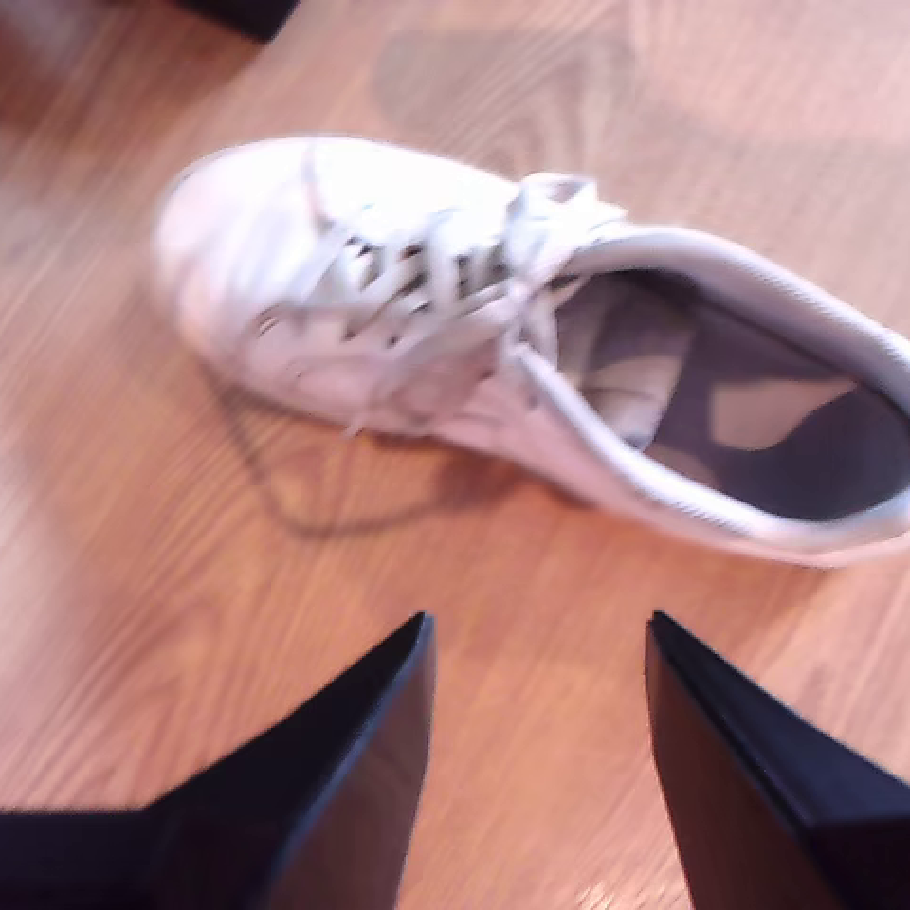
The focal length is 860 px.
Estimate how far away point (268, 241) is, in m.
0.268
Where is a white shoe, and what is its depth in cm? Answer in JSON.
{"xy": [389, 289], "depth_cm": 24.4}
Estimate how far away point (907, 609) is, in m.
0.303
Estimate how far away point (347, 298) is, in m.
0.249
